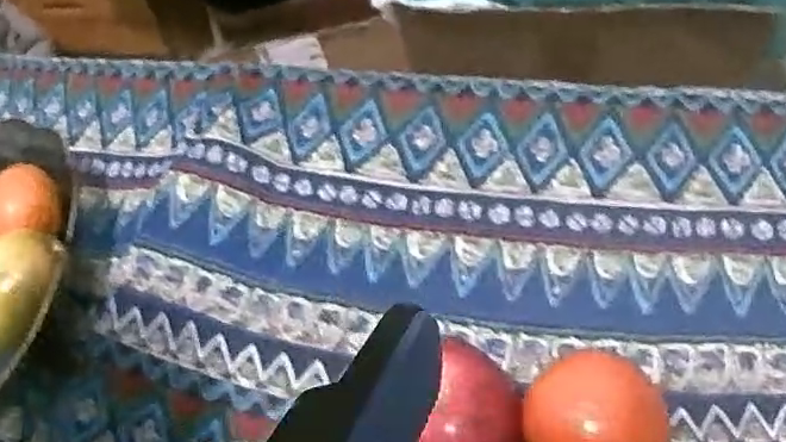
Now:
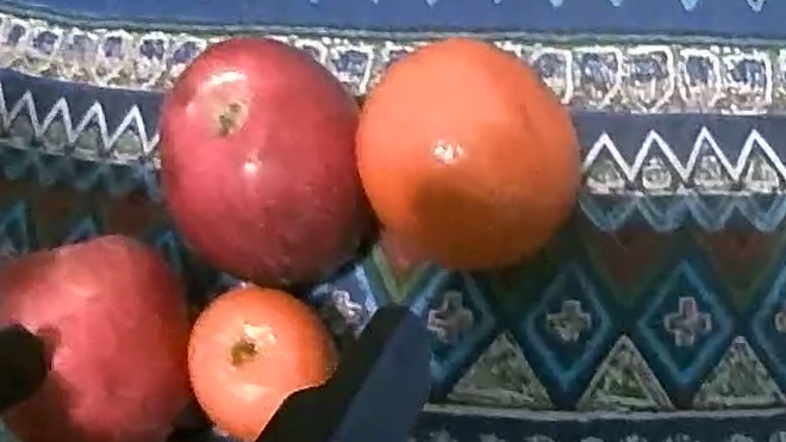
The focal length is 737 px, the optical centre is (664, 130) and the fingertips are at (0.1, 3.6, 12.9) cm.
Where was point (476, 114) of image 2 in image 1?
[610, 405]
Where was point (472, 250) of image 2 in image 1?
out of view
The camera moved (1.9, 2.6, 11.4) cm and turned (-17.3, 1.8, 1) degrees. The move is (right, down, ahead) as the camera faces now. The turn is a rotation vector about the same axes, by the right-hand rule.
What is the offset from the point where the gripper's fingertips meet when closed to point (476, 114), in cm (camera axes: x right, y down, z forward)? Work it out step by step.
Match in image 1: (610, 405)
Lens distortion: small
Without the rotation = (610, 405) rotated by (17.3, -1.8, -1) degrees = (593, 172)
Parallax in x = 593 - 476 = 117 px
Pixels from centre = 593 - 664 = -71 px
Depth = (focal length * move right - pixels from centre * move ahead) / parallax = (737 * 1.9 - (-71) * 11.4) / 117 = (1400.3 - (-809.4)) / 117 = 2209.7 / 117 = 18.9 cm
Right of the camera ~ -5.0 cm
Down from the camera ~ -0.4 cm
From the fingertips = (right, down, depth) - fingertips = (-5.0, -0.4, 18.9) - (0.1, 3.6, 12.9) = (-5.1, -4.0, 6.0) cm
Between the fingers? no
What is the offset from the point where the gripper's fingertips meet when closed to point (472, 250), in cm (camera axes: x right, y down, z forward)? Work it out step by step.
Match in image 1: out of view, so can't triangulate
Depth by eye ~ 18.6 cm
Right of the camera ~ -5.0 cm
Down from the camera ~ 3.1 cm
From the fingertips = (right, down, depth) - fingertips = (-5.0, 3.1, 18.6) - (0.1, 3.6, 12.9) = (-5.1, -0.5, 5.7) cm
Between the fingers? no
